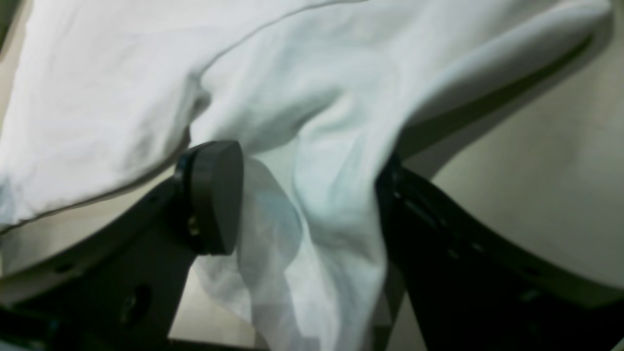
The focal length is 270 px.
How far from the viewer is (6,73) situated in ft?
0.771

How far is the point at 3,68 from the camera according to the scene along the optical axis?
0.237 meters

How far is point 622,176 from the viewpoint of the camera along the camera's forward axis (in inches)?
3.46

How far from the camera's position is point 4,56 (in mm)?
241
